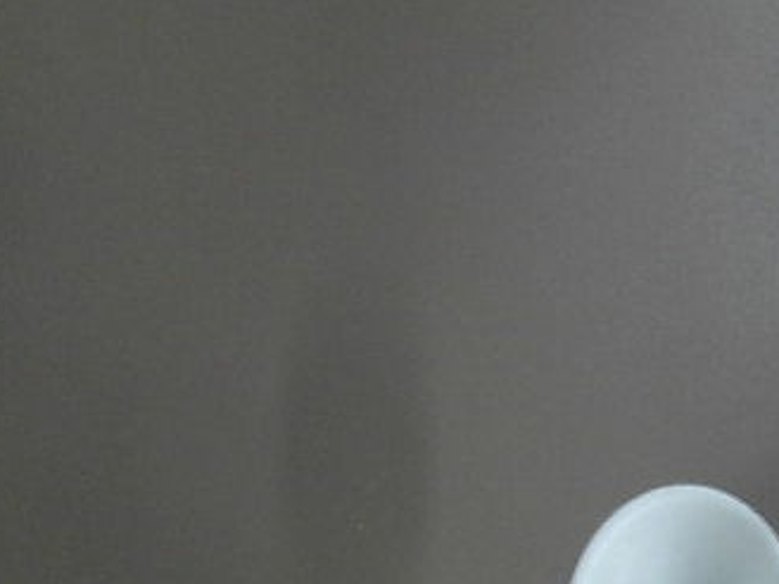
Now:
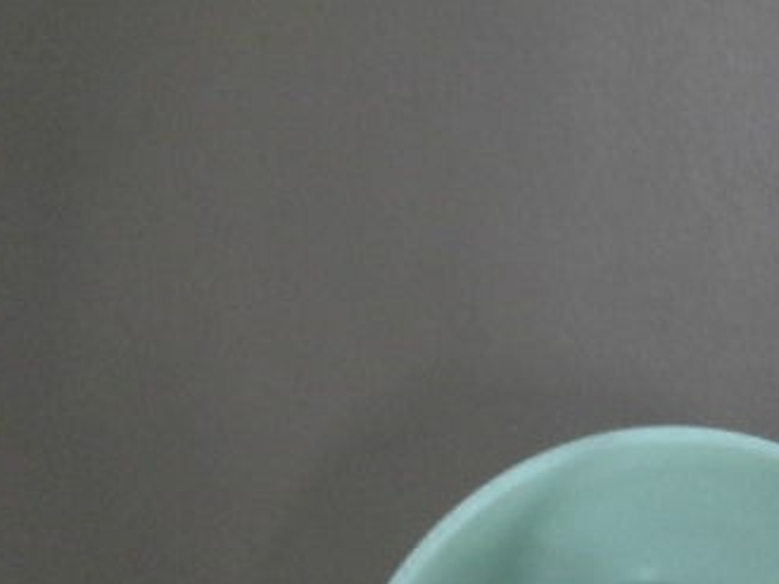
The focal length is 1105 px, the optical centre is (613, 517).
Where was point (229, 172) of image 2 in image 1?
[526, 134]
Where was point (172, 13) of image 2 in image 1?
out of view
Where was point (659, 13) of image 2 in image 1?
out of view
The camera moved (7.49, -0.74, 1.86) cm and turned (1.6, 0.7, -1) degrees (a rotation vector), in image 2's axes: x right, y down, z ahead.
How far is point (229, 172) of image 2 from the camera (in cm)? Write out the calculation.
Same point in image 1: (526, 134)
Lens distortion: small
Without the rotation = (526, 134) rotated by (-1.6, -0.7, 1) degrees = (520, 166)
Shift in x = 520 - 229 = 291 px
Pixels from centre = 520 - 613 = -93 px
Depth = (focal length * move right - pixels from centre * move ahead) / shift = (1105 * 7.49 - (-93) * 1.86) / 291 = (8276.45 - (-172.98)) / 291 = 8449.43 / 291 = 29.0 cm
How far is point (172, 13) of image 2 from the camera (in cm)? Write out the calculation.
Same point in image 1: out of view, so can't triangulate
Depth by eye ~ 29.8 cm
